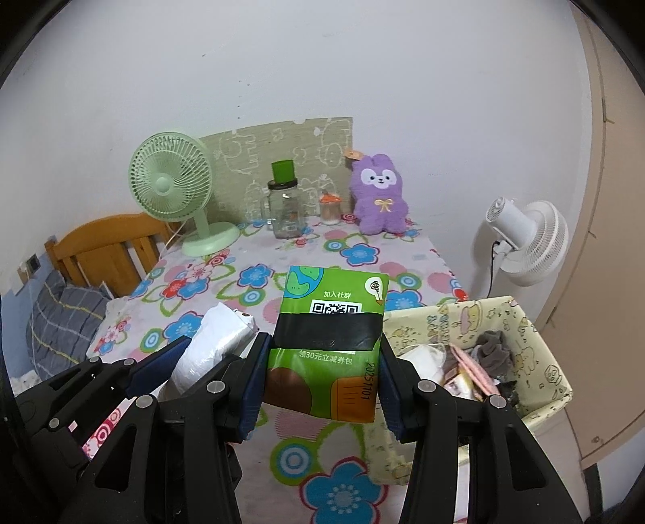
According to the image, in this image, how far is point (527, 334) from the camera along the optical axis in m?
0.20

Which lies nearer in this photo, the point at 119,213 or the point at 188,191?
the point at 188,191

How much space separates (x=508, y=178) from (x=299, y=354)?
92.1 cm

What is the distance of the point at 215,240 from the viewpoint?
0.60 m

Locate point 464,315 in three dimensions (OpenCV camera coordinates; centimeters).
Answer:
(16.1, 4.3, 24.3)

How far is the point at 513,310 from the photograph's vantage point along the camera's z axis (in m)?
0.23

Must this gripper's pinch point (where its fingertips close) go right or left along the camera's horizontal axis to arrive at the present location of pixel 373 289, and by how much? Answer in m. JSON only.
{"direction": "right", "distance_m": 0.024}

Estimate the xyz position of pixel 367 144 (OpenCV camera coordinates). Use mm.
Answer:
(128, -364, 606)

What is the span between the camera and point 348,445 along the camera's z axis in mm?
221

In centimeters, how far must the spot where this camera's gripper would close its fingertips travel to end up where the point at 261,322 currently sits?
27.5

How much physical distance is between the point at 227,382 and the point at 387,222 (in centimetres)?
56.0

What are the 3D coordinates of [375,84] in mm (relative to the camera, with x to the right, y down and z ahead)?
(146, -510, 504)

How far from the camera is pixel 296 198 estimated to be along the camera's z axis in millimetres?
572

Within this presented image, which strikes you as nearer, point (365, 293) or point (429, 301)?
point (365, 293)

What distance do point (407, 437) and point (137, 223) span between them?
934 millimetres

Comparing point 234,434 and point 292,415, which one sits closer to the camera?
point 234,434

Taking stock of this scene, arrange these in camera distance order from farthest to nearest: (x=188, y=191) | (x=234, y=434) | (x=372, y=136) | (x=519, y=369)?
(x=372, y=136) → (x=188, y=191) → (x=519, y=369) → (x=234, y=434)

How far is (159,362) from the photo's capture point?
0.11 metres

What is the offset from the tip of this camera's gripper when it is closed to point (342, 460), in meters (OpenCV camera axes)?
(0.021, 0.156, 0.077)

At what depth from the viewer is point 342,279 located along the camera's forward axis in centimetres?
12.0

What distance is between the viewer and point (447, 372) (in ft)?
0.73

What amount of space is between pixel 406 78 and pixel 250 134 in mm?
460

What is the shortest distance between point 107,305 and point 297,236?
0.71 metres

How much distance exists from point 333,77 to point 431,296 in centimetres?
58.4

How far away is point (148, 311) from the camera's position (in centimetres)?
42.0

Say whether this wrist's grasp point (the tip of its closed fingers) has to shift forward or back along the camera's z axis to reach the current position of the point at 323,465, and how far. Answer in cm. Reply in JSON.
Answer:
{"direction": "forward", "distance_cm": 7.4}

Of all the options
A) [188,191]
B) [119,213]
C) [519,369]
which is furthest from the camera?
[119,213]
